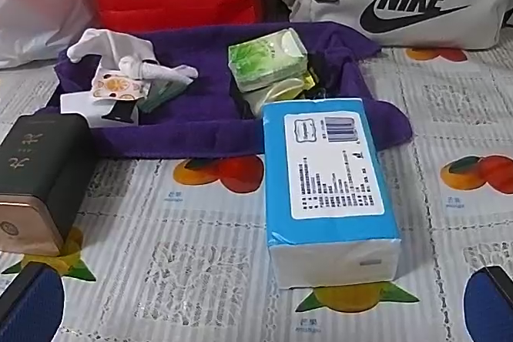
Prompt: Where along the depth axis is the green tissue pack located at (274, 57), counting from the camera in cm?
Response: 48.7 centimeters

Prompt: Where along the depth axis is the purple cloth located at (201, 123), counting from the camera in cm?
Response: 43.4 centimeters

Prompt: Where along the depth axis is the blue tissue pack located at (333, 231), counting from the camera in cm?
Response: 30.5 centimeters

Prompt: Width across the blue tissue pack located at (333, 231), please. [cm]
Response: 8.7 centimeters

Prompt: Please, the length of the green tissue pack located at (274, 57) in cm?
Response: 8.0 centimeters

